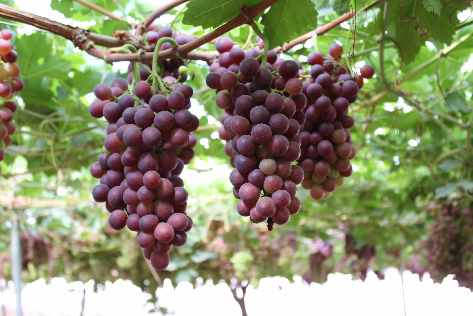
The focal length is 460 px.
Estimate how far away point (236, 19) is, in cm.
49.2
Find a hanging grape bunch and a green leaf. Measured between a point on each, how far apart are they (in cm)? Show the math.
Hanging grape bunch: pixel (146, 158), depth ≈ 48.8 cm
Green leaf: pixel (49, 68), depth ≈ 77.9 cm
Gap across the image ≈ 27.1 cm
Depth gap = 77.9 − 48.8 = 29.1 cm
Distance = √(gap across the image² + depth gap²) = √(27.1² + 29.1²) = 39.8 cm
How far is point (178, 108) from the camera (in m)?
0.49
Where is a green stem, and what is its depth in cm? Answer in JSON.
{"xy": [155, 63], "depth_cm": 52.1}
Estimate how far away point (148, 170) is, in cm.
48.5
